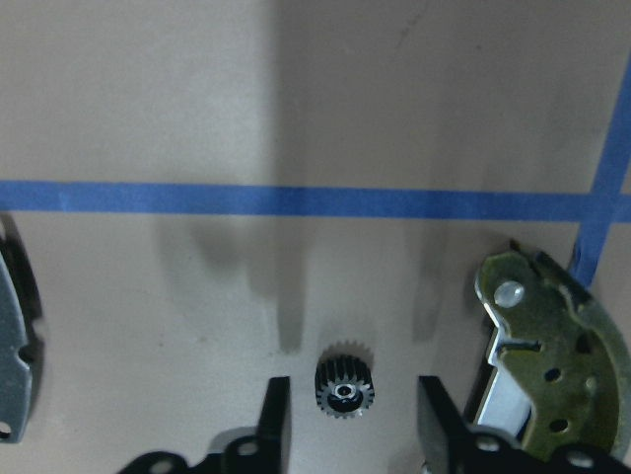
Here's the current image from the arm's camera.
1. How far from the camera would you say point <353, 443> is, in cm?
19.2 centimetres
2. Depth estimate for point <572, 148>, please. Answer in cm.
14.1 centimetres
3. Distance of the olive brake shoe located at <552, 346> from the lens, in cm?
15.2 centimetres
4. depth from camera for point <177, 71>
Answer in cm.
12.6 centimetres
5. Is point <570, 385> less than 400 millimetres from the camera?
yes
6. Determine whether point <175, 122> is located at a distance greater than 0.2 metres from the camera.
no
